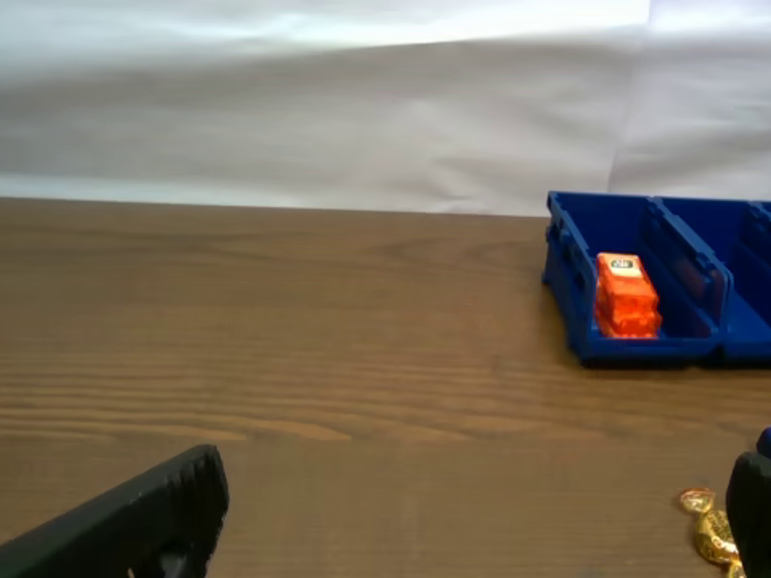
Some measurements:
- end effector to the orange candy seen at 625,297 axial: 30 cm
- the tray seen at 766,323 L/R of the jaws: Right
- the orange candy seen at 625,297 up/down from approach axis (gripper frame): Down by 11 cm
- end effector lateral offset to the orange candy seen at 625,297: Right by 11 cm
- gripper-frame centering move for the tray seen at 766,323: Right by 24 cm; down by 16 cm
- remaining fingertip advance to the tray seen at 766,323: 34 cm
